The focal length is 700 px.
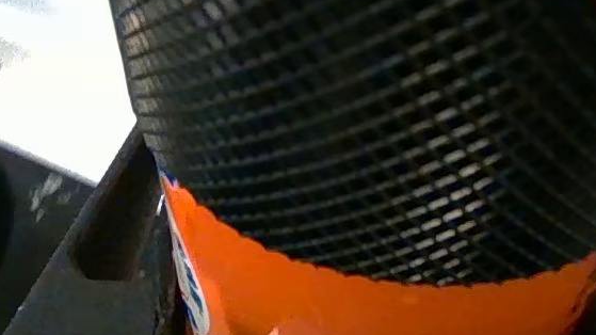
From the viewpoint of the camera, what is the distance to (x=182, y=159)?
0.221ft

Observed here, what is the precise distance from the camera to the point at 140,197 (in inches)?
4.22

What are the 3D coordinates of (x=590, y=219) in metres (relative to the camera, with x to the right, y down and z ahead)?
(0.026, 0.005, 0.063)

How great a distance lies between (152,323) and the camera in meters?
0.085

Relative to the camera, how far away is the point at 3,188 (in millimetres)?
414

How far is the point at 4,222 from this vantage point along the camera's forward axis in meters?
0.398

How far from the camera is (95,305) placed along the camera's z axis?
8.7 cm

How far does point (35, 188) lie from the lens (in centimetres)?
41.3

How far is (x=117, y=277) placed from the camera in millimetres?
96

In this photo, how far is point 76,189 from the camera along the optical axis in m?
0.410
